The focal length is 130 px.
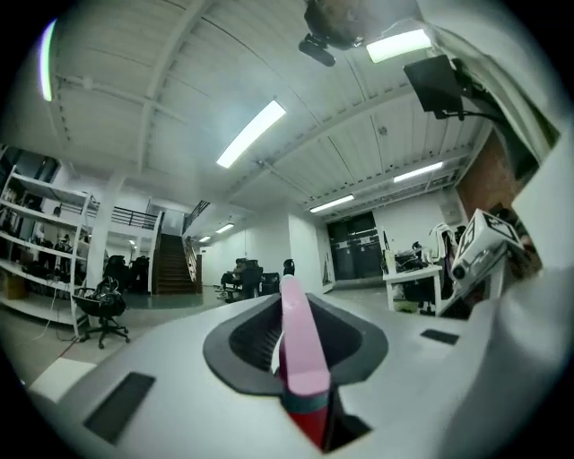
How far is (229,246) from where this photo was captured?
4.442 meters

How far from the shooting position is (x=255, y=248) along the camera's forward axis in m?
3.790

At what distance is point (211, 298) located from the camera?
106.84 inches

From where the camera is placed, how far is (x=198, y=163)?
207.3 cm

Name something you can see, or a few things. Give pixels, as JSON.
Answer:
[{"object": "bottle", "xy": [300, 344]}]

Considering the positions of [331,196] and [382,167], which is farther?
[331,196]

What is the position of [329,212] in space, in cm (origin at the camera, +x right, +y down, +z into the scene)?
(144.7, -59.5, 475.2)

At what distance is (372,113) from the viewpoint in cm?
131.1

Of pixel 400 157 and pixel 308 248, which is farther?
pixel 308 248

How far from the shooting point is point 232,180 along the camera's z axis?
2.699 meters

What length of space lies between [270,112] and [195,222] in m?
4.757

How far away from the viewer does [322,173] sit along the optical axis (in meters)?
2.741

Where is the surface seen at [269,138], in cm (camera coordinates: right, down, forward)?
(-30.3, -137.9, 184.3)

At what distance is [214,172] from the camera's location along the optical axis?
7.791 ft

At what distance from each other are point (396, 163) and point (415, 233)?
8.593 feet

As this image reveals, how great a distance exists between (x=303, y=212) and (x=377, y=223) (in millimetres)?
2682

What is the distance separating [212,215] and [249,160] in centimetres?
244.7

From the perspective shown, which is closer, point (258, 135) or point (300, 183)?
point (258, 135)
